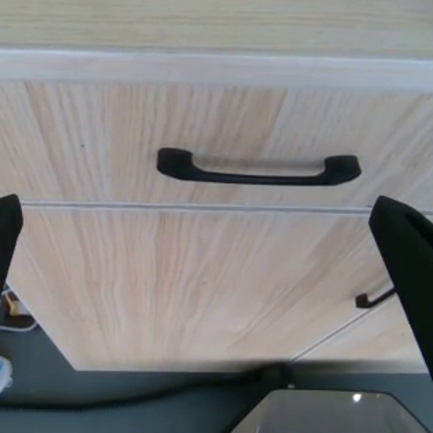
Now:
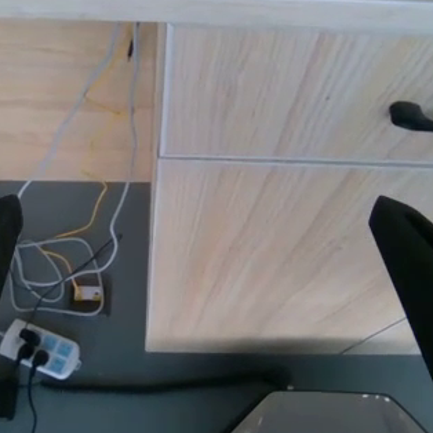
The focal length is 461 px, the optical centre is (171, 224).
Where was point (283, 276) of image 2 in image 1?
[164, 307]
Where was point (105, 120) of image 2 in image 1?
hidden
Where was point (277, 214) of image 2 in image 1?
[112, 252]
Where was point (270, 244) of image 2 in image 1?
[127, 279]
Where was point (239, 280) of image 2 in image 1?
[119, 310]
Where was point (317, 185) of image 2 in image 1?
[135, 226]
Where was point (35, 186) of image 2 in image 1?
out of view
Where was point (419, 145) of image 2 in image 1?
[218, 190]
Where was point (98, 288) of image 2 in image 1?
hidden
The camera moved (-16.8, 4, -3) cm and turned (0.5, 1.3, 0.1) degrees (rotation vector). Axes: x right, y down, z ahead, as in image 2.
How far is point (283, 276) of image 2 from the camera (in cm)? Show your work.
In image 1: (164, 307)
Lens distortion: small
Without the rotation = (164, 307) rotated by (-0.5, -1.3, -0.1) degrees = (154, 311)
Shift in x = 154 - 283 = -129 px
Pixels from centre = 154 - 171 = -17 px
Depth = (focal length · move right - pixels from centre · move ahead) / shift = (461 · (-16.8) - (-17) · (-3)) / (-129) = (-7744.8 - 51) / (-129) = -7795.8 / (-129) = 60.4 cm
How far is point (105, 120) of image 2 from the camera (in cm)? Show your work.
In image 1: hidden, so can't triangulate
Estimated depth ≈ 97.7 cm
